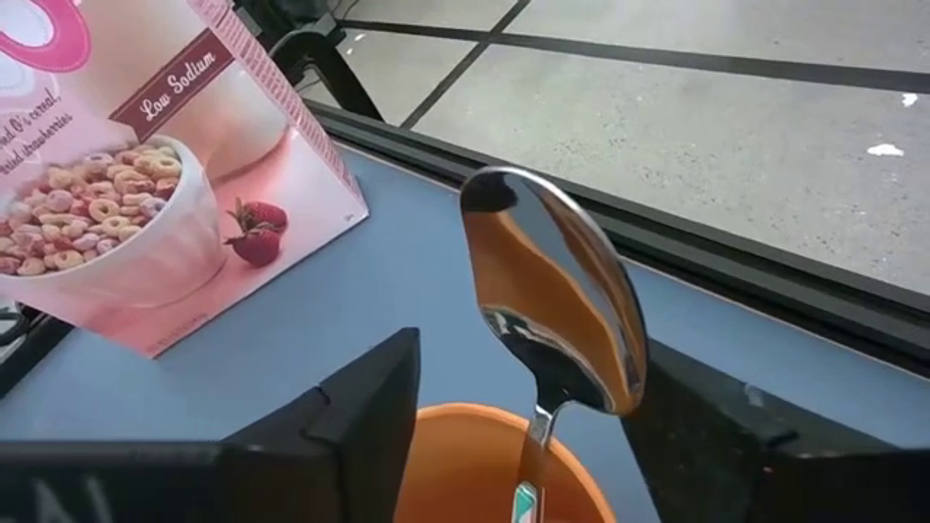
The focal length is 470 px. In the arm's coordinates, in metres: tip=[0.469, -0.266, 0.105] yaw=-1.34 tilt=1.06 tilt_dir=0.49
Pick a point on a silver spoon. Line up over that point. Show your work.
Silver spoon: at (554, 289)
Going straight down, the gripper lands at: (604, 460)
Error right in the picture ≈ 0.019 m, after correcting for the viewing angle (in raw pixels, the point is left of the landing spot)
Error up in the picture ≈ -0.008 m, after correcting for the viewing angle (in raw pixels, the point is above the landing spot)
Picture right, in the arm's axes = (cos(yaw), sin(yaw)) = (cos(-1.34), sin(-1.34)) = (0.229, -0.973)
Picture up, in the arm's axes = (-sin(yaw), cos(yaw)) = (0.973, 0.229)
Move = error right * picture right + error up * picture up = 0.019 * (0.229, -0.973) + (-0.008) * (0.973, 0.229) = (-0.003, -0.020) m
Target = tip + move = (0.469, -0.266) + (-0.003, -0.020) = (0.466, -0.286) m
Length of the move = sqrt((-0.003)^2 + (-0.020)^2) = 0.02022 m
Lined up already (within 0.02 m)? 0.02022 >= 0.02, so no
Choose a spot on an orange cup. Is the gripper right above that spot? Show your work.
Orange cup: at (462, 462)
Going straight down, the gripper lands at: (604, 460)
Error right in the picture ≈ -0.026 m
Error up in the picture ≈ -0.016 m
Picture right, in the arm's axes = (cos(yaw), sin(yaw)) = (cos(-1.34), sin(-1.34)) = (0.229, -0.973)
Picture up, in the arm's axes = (-sin(yaw), cos(yaw)) = (0.973, 0.229)
Move = error right * picture right + error up * picture up = -0.026 * (0.229, -0.973) + (-0.016) * (0.973, 0.229) = (-0.022, 0.022) m
Target = tip + move = (0.469, -0.266) + (-0.022, 0.022) = (0.447, -0.244) m
Length of the move = sqrt((-0.022)^2 + 0.022^2) = 0.031 m
Lined up (within 0.02 m)? 0.031 >= 0.02, so no
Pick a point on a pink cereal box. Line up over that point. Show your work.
Pink cereal box: at (179, 188)
Going straight down, the gripper lands at: (604, 460)
Error right in the picture ≈ -0.189 m
Error up in the picture ≈ 0.136 m
Picture right, in the arm's axes = (cos(yaw), sin(yaw)) = (cos(-1.34), sin(-1.34)) = (0.229, -0.973)
Picture up, in the arm's axes = (-sin(yaw), cos(yaw)) = (0.973, 0.229)
Move = error right * picture right + error up * picture up = -0.189 * (0.229, -0.973) + 0.136 * (0.973, 0.229) = (0.089, 0.215) m
Target = tip + move = (0.469, -0.266) + (0.089, 0.215) = (0.558, -0.051) m
Length of the move = sqrt(0.089^2 + 0.215^2) = 0.233 m
Lined up already (within 0.02 m)? 0.233 >= 0.02, so no
